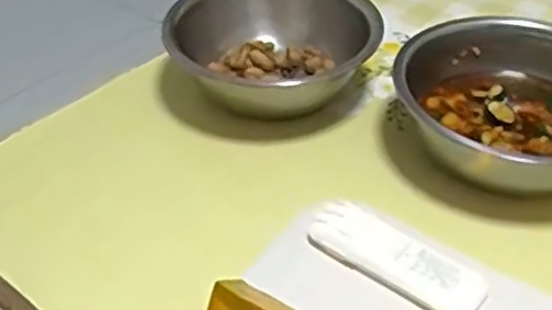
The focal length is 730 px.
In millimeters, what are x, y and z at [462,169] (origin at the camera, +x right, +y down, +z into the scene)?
(146, 11, 570)

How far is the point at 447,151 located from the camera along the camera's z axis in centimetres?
57.6

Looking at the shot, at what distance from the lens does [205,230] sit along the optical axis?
59.8 centimetres

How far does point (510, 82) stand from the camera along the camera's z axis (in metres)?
0.651

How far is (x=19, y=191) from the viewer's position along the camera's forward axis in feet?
1.877

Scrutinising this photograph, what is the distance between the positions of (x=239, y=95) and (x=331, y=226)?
14.3 cm

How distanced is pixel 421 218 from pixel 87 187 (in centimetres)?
27.0

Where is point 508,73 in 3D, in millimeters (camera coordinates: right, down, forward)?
(210, -73, 654)

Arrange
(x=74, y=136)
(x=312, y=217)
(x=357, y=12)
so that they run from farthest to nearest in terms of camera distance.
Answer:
(x=357, y=12) > (x=74, y=136) > (x=312, y=217)

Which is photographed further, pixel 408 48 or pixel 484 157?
pixel 408 48

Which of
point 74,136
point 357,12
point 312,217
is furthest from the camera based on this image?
point 357,12

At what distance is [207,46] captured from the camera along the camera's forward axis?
2.269 ft

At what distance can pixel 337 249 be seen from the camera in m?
0.522

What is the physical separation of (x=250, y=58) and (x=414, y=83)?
165 millimetres

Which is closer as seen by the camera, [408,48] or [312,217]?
[312,217]

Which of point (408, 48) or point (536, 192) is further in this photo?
point (408, 48)

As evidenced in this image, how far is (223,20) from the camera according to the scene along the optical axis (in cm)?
69.3

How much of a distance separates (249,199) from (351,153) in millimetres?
94

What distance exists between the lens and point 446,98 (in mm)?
646

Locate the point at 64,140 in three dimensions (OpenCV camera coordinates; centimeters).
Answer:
(-17.6, -1.2, 61.3)

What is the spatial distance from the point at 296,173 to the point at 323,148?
0.032 m

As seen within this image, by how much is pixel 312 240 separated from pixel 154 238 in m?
0.136

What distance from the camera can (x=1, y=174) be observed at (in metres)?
0.584
